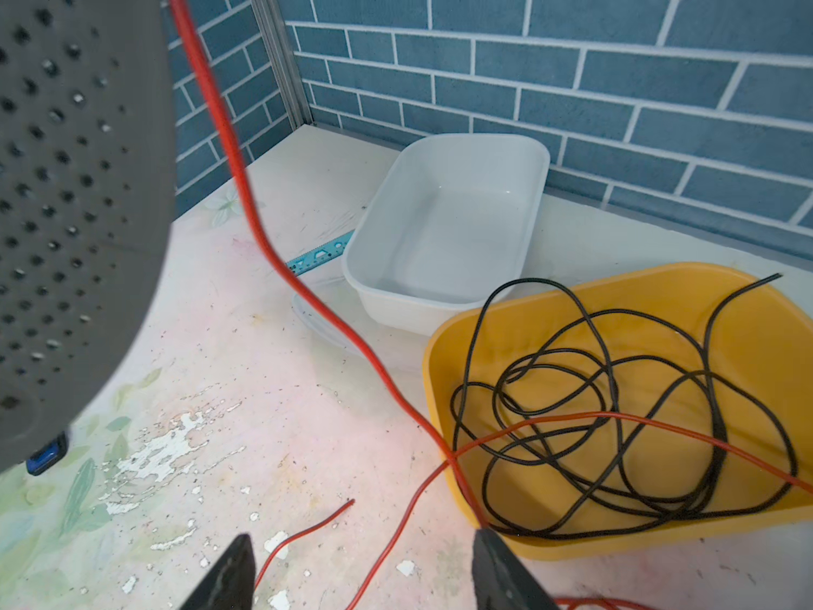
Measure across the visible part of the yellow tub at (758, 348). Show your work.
Actual size ≈ 17.3 cm
Edges: (629, 273), (673, 541)
Size in the image = √((673 − 629)² + (541 − 273)²) = 272 px
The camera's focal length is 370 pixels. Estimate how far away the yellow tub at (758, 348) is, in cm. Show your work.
Distance from the camera = focal length × actual size / size in the image = 370 × 17.3 / 272 = 23.5 cm
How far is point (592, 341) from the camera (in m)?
0.309
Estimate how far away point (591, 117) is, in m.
0.393
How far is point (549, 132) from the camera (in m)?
0.433
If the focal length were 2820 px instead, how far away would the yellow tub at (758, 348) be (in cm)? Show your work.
Distance from the camera = focal length × actual size / size in the image = 2820 × 17.3 / 272 = 179.4 cm
